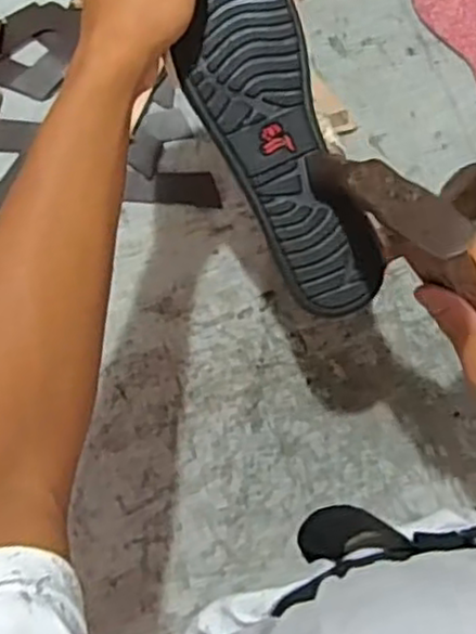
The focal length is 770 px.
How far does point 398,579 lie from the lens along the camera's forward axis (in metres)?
0.396

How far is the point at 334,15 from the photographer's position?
65.9 cm

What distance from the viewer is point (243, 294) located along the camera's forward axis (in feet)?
2.052

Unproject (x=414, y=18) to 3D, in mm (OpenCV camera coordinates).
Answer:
(161, -270, 654)

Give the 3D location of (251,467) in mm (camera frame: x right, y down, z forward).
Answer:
(11, 105, 605)

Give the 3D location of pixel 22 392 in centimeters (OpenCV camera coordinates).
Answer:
(-9.2, 2.9, 35.1)

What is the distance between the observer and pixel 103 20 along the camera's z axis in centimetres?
39.2

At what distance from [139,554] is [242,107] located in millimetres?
334

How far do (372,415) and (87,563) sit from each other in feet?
0.748

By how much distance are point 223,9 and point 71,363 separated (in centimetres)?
22.2

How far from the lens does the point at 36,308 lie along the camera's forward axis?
361 millimetres

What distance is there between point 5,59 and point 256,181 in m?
0.343

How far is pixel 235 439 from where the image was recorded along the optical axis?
60.9 centimetres

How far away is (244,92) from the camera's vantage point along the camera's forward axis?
43.8cm

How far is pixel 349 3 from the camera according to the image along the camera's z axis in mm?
659

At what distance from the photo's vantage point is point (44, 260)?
36.5cm
